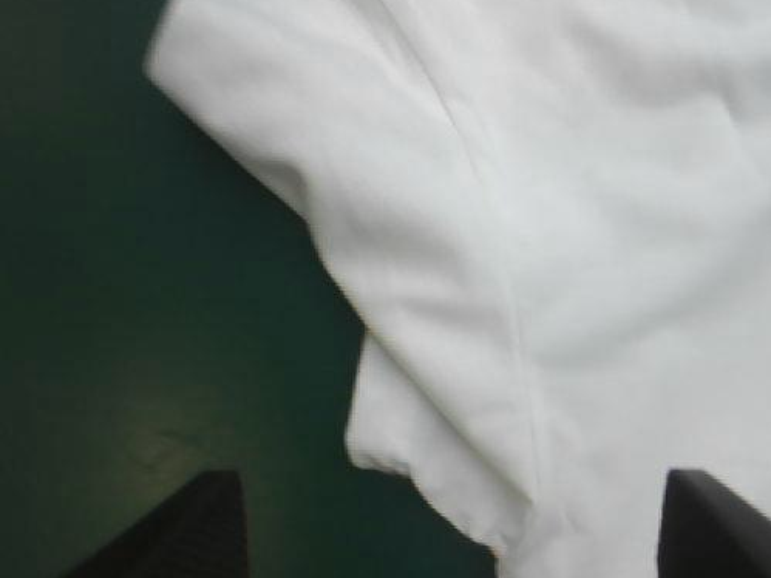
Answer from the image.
The approach-axis offset between the TCP and the T-shirt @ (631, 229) is 15.0 cm.
The horizontal and vertical correction to target the T-shirt is 6.0 cm right and 1.0 cm up.
